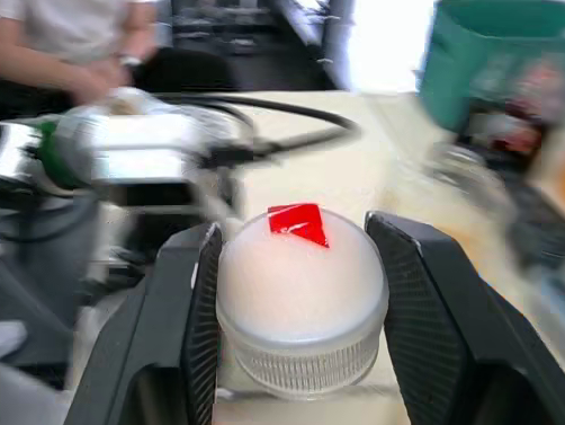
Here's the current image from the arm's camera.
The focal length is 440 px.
Along the viewing direction, how far away is the point at (19,68) (centimetres)?
Answer:
About 93.2 centimetres.
Work out how far the white cap is from the camera's viewpoint. Measure in centimetres. It may not be in the frame, in which case answer "missing".
Answer:
About 8.3 centimetres.
